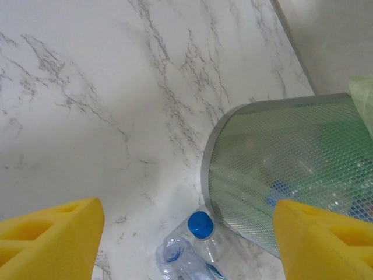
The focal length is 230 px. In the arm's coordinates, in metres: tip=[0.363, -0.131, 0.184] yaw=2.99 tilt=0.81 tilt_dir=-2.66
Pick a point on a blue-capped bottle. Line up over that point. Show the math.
Blue-capped bottle: pixel (201, 233)
Spot straight below the gripper: (78, 157)
Offset right in the image ≈ 0.131 m
Offset up in the image ≈ -0.103 m
Image right, in the arm's axes = (cos(yaw), sin(yaw)) = (cos(2.99), sin(2.99)) = (-0.989, 0.151)
Image up, in the arm's axes = (-sin(yaw), cos(yaw)) = (-0.151, -0.989)
Move = offset right × image right + offset up × image up = 0.131 × (-0.989, 0.151) + (-0.103) × (-0.151, -0.989) = (-0.114, 0.122) m
Target = tip + move = (0.363, -0.131) + (-0.114, 0.122) = (0.249, -0.009) m
Distance to move = √((-0.114)² + 0.122²) = 0.167 m
Lined up before moving (within 0.02 m)? 0.167 ≥ 0.02, so no
